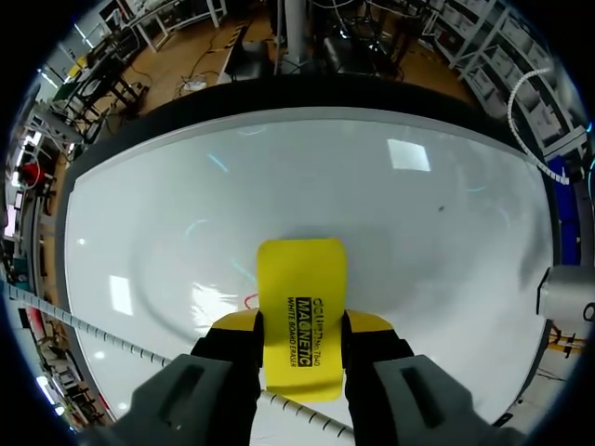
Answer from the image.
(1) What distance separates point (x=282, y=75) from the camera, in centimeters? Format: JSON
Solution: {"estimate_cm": 16.3}
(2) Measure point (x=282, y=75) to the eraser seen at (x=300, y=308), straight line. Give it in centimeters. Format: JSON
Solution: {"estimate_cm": 21.6}
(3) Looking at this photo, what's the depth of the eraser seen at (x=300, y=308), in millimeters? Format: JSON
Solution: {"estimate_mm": 95}
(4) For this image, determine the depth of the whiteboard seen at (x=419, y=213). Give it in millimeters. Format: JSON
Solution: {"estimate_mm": 135}
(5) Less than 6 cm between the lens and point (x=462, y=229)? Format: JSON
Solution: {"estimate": false}
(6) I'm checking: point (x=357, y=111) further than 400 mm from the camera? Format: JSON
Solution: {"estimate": false}
